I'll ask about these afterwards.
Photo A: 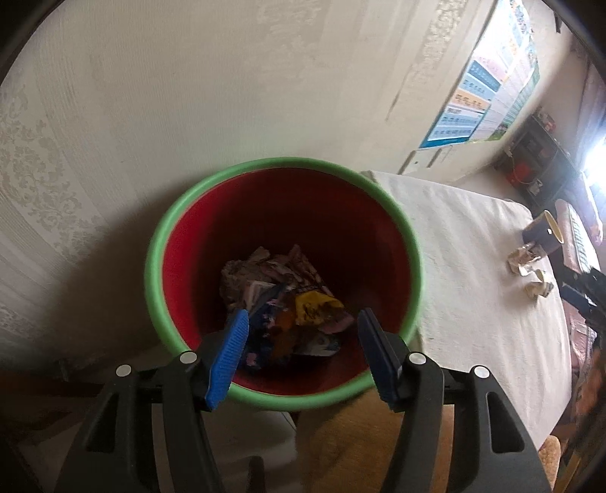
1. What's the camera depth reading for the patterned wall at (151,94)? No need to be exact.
About 13 centimeters
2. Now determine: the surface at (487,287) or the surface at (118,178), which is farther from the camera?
The surface at (487,287)
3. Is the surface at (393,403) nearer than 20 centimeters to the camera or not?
Yes
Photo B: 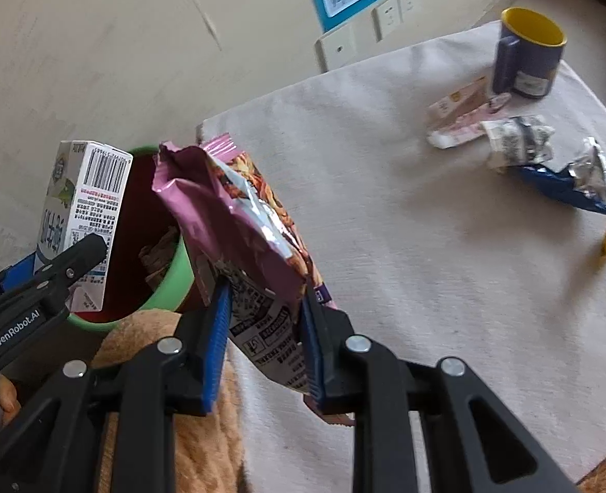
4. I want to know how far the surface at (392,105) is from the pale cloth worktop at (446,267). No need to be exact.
About 19 centimeters
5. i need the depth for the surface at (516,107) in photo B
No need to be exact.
About 28 centimeters
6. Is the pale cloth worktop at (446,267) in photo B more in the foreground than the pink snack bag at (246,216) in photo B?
No
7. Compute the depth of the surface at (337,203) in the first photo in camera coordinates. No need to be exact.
About 26 centimeters
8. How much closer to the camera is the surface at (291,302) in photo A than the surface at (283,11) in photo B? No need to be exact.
14 centimeters
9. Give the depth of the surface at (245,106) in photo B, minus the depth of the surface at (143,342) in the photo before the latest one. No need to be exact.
-10 centimeters
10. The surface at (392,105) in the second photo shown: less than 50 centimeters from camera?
Yes
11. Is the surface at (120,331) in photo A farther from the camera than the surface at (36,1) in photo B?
Yes
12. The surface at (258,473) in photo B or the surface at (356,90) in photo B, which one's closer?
The surface at (258,473) in photo B
